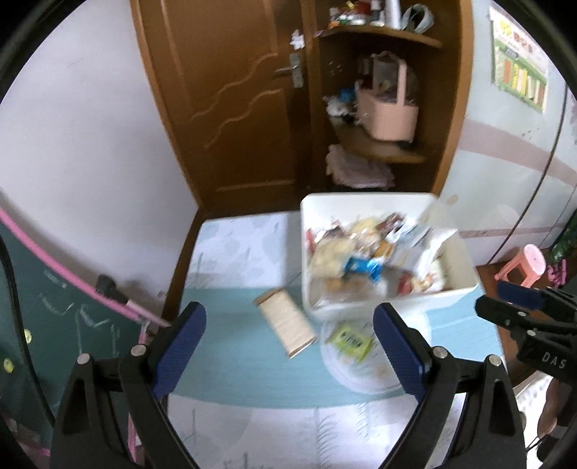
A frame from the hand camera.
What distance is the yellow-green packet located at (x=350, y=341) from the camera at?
It's roughly 0.326m from the lens.

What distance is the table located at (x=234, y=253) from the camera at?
It's roughly 0.488m from the lens.

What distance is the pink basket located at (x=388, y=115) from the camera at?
It's roughly 0.590m from the lens.

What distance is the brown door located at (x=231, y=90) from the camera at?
It's roughly 0.937m from the lens.

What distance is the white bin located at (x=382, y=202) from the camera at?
It's roughly 0.431m from the lens.

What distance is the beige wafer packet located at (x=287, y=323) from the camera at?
It's roughly 0.361m from the lens.

